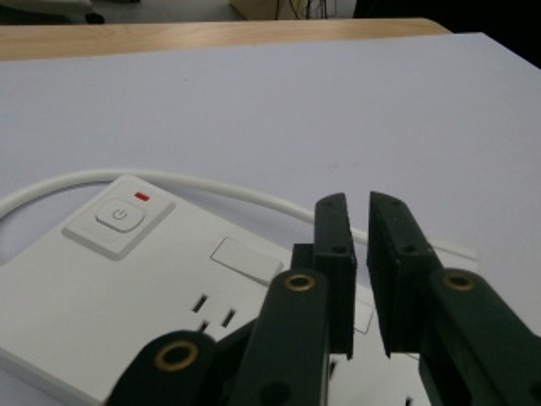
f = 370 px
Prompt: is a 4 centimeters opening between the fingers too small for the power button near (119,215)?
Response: No

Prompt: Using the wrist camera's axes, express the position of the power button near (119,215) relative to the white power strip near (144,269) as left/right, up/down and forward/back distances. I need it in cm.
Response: 2 centimeters left, 2 centimeters up, 1 centimeter forward

